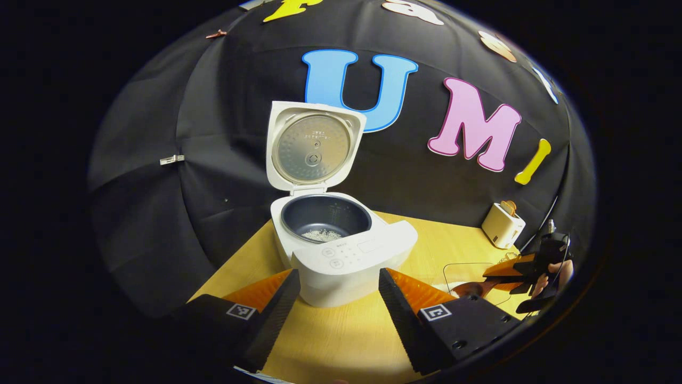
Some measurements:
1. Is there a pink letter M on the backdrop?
Yes, there is a pink M on the black cloth.
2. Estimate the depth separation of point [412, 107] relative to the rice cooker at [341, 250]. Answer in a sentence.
The distance from the camera to point [412, 107] exceeds that to the rice cooker at [341, 250] by 175 millimeters.
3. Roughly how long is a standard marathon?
About 42 kilometres.
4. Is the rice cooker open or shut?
It is open, with its lid raised.
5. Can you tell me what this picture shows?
A fisheye view from a gripper shows a white rice cooker on a light wooden table, with a small toaster-like appliance to the right and colourful letters on a black cloth backdrop.
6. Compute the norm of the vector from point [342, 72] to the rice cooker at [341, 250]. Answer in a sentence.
Between point [342, 72] and the rice cooker at [341, 250], the distance is 498 millimeters.
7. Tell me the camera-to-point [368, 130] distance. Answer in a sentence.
From the viewpoint of this photo, point [368, 130] is 462 millimeters away.
